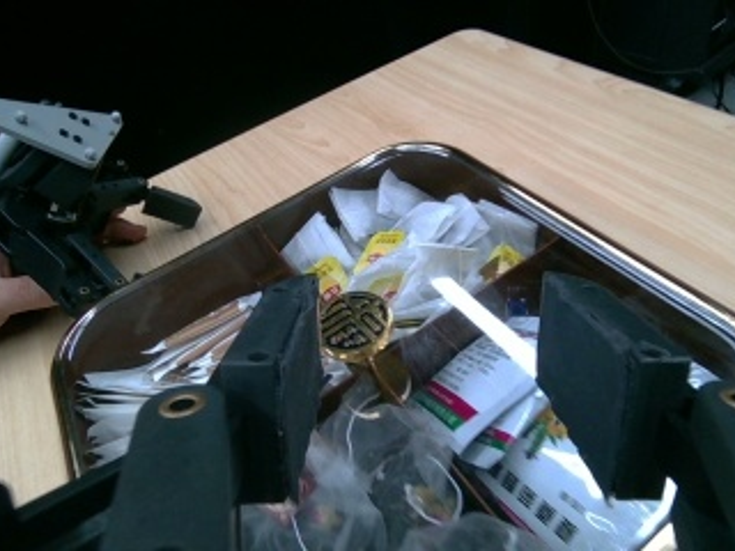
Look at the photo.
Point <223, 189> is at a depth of 44.3 cm.
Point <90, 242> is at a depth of 32.2 cm.
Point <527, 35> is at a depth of 140.6 cm.
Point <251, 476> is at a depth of 7.3 cm.
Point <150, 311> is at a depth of 28.4 cm.
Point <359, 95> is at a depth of 51.4 cm.
